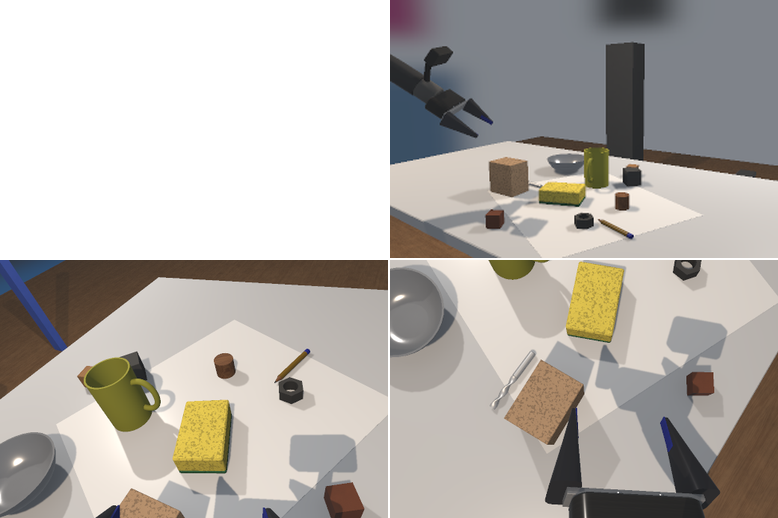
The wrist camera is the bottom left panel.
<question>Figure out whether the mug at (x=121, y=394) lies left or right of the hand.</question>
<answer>Left</answer>
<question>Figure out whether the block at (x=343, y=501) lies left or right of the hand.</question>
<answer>Right</answer>
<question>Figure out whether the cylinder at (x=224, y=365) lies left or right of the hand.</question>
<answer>Right</answer>
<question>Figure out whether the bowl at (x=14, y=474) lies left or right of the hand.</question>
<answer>Left</answer>
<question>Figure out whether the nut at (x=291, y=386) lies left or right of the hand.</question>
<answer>Right</answer>
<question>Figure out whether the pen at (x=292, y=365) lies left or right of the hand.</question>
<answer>Right</answer>
